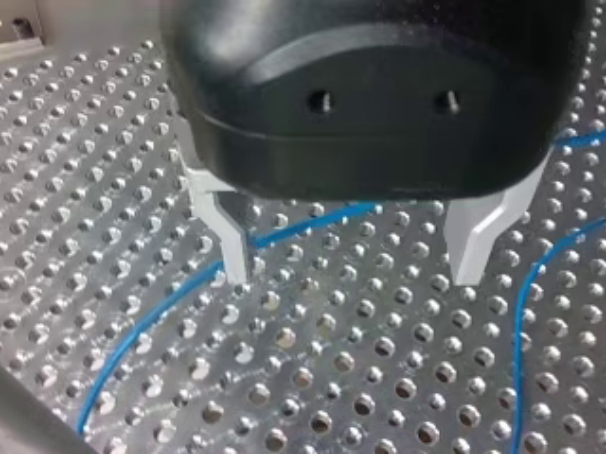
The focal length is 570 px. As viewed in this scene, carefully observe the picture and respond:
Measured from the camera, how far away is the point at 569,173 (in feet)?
1.05

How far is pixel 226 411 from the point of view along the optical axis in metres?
0.24

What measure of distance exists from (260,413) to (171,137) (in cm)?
16.1

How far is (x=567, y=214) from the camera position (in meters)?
0.30

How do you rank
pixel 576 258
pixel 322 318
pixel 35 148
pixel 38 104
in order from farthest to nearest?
1. pixel 38 104
2. pixel 35 148
3. pixel 576 258
4. pixel 322 318

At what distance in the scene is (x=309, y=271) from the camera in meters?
0.28

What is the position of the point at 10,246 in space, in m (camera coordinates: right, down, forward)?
(-0.140, 0.010, 0.278)

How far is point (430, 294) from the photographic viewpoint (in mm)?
274

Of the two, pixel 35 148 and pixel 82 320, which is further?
pixel 35 148

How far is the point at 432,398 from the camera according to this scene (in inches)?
9.73

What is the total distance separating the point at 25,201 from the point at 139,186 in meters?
0.06

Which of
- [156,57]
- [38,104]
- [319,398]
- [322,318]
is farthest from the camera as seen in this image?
[156,57]

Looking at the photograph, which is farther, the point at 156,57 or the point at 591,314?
the point at 156,57

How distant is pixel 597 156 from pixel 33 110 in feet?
1.05

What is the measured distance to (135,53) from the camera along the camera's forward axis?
35.6 centimetres

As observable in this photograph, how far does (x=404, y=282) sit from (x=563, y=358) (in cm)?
7.9

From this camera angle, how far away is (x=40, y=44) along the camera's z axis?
355 millimetres

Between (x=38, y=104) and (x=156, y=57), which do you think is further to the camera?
(x=156, y=57)

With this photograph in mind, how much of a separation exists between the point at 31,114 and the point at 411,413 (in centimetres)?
25.6

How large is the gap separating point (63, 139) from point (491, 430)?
26.2 centimetres

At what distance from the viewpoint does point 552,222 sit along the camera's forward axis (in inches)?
11.89

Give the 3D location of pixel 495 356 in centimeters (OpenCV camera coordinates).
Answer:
(8.7, 5.9, 25.8)

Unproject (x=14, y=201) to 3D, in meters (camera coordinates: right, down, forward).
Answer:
(-0.146, -0.013, 0.295)
